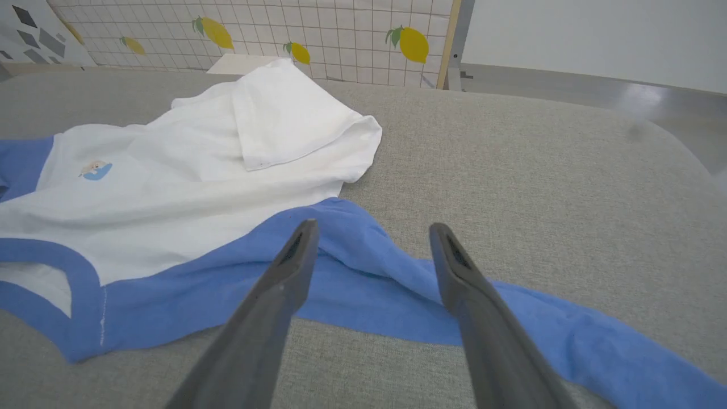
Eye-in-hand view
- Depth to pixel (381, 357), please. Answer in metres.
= 0.169
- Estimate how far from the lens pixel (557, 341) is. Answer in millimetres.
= 174
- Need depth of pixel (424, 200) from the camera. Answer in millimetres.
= 236
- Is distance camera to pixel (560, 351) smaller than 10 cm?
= no
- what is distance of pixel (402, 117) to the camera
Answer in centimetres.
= 31.3
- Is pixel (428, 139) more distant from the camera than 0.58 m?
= no
